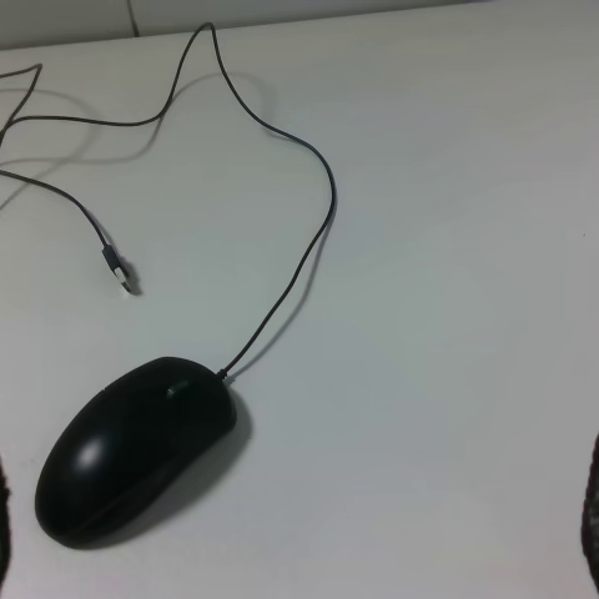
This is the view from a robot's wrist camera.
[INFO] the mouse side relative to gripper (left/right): left
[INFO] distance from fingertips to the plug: 14.5 inches
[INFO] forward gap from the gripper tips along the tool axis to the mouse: 8.4 inches
